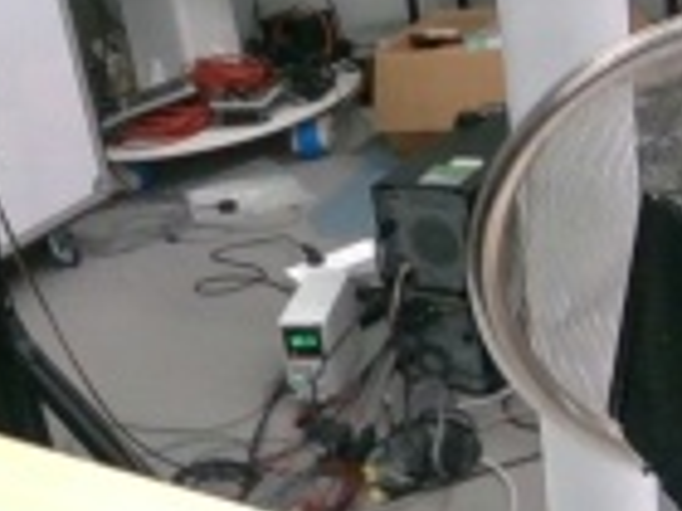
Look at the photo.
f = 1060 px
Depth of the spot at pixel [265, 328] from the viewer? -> about 2.02 meters
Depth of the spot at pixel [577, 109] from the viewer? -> about 0.17 meters
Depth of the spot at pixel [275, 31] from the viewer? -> about 3.06 meters
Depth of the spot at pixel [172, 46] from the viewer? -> about 2.92 meters
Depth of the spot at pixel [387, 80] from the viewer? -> about 2.59 meters
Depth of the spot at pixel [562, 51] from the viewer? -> about 0.17 meters
